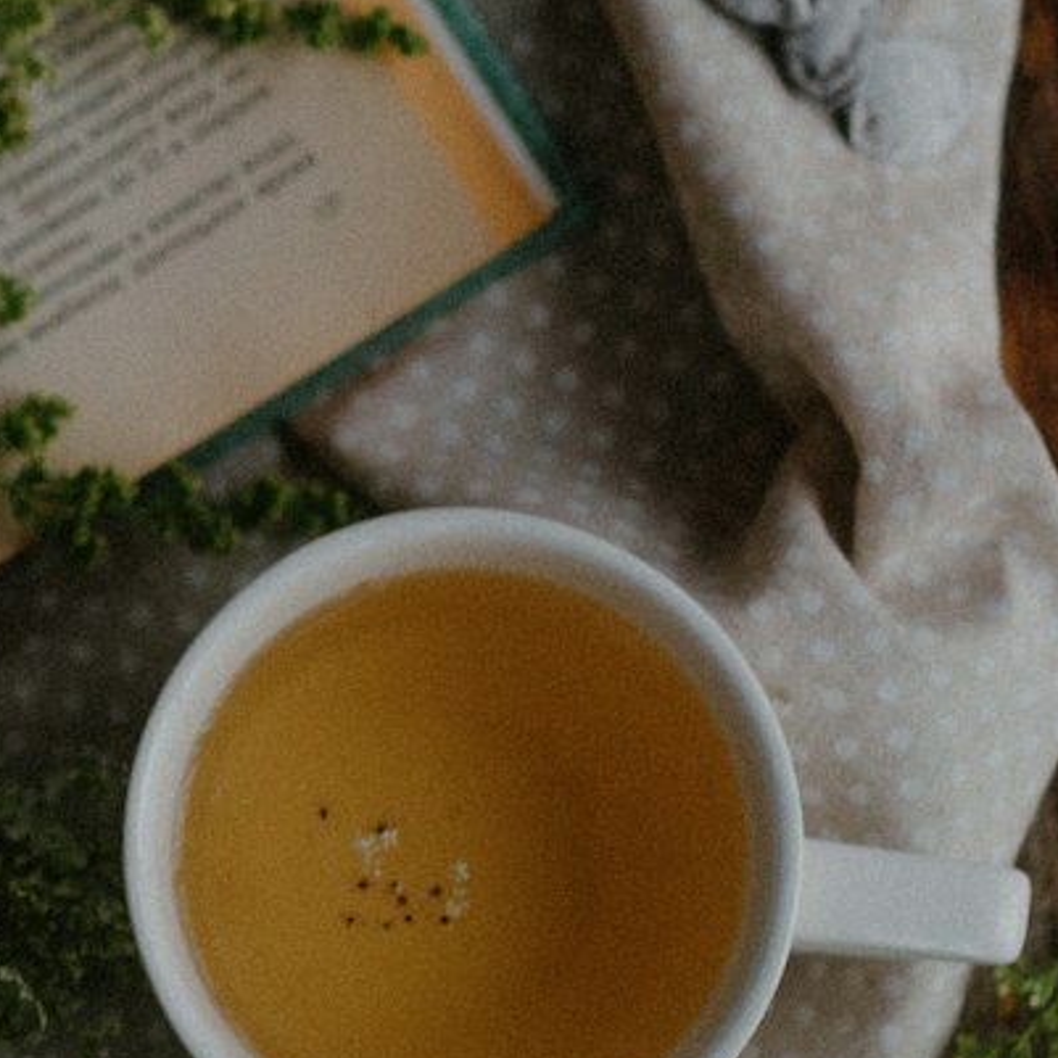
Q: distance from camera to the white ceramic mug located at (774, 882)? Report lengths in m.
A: ~0.49 m
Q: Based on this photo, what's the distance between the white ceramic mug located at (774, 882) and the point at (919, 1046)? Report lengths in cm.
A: ~6 cm
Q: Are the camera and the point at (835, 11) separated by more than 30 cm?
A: yes
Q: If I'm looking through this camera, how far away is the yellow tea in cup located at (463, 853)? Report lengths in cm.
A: ~52 cm
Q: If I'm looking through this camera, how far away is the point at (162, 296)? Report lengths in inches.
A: ~21 in
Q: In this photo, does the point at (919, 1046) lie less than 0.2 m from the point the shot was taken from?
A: no
